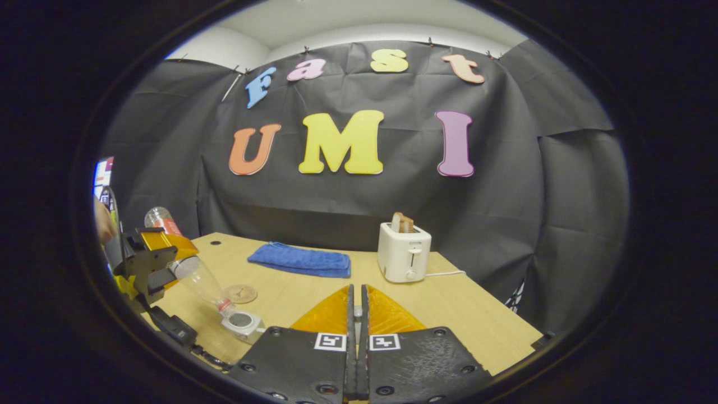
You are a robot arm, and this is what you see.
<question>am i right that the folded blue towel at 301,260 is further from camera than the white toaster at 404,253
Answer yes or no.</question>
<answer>yes</answer>
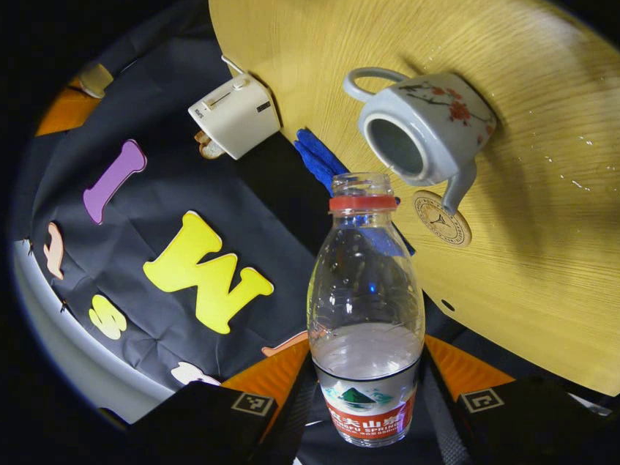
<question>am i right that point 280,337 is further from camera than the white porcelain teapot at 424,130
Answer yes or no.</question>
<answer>yes</answer>
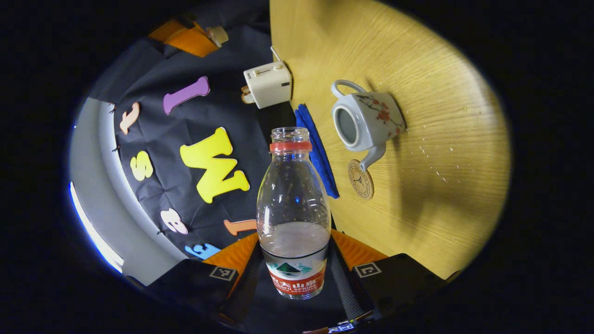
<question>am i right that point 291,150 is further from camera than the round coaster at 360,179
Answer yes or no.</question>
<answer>no</answer>
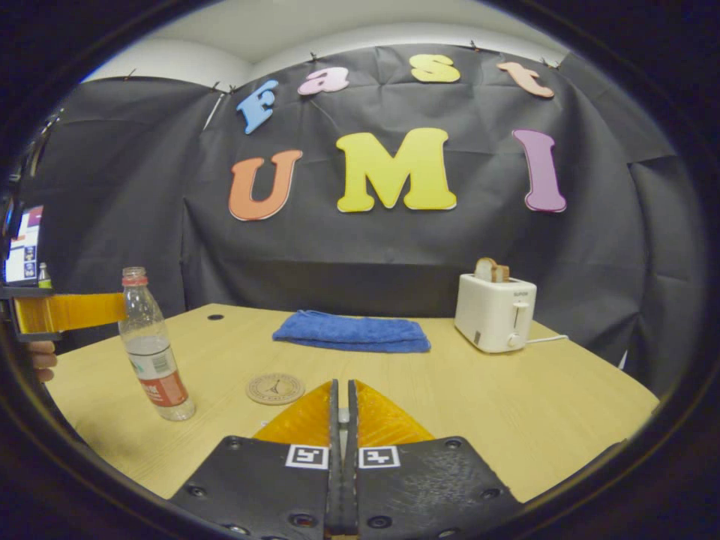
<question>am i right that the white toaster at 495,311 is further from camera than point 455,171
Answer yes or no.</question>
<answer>no</answer>
